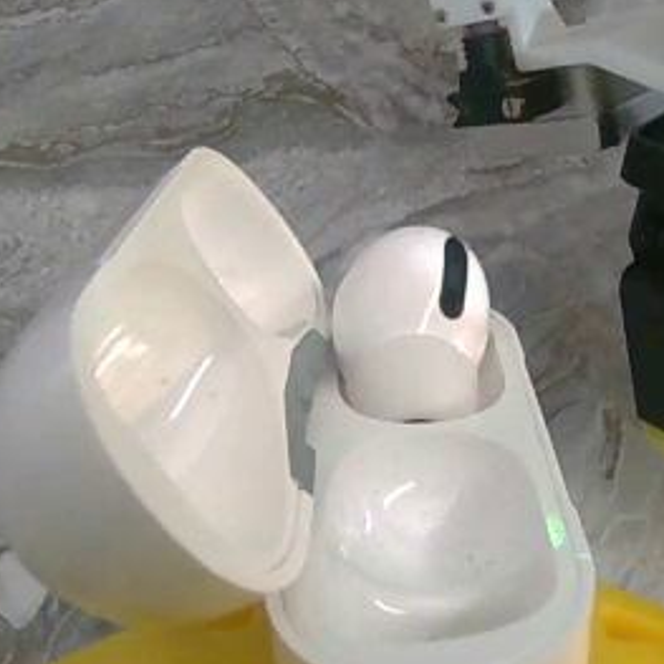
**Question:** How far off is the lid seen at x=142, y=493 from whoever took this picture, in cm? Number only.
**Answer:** 5.5

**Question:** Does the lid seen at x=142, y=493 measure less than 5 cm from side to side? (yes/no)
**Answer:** Yes

